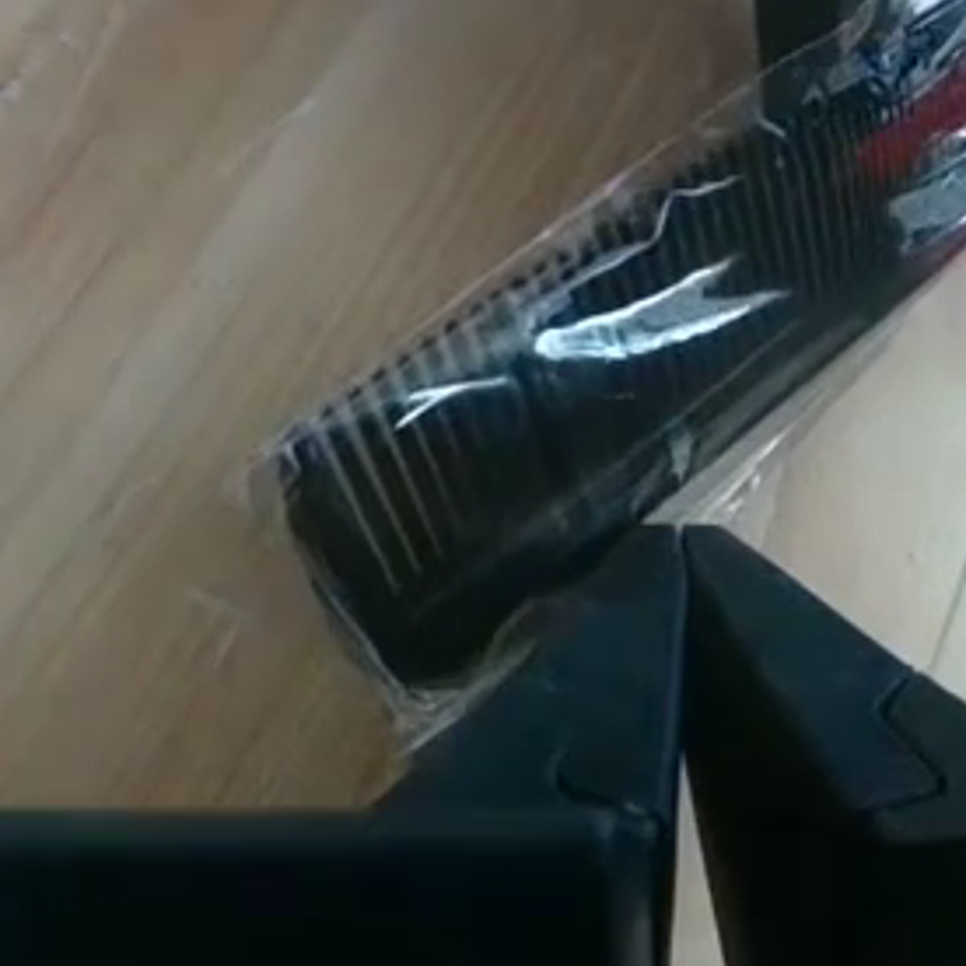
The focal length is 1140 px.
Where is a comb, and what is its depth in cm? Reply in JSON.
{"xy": [474, 474], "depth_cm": 10.3}
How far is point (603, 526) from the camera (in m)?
0.109
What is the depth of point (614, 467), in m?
0.109
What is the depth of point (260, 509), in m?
0.109
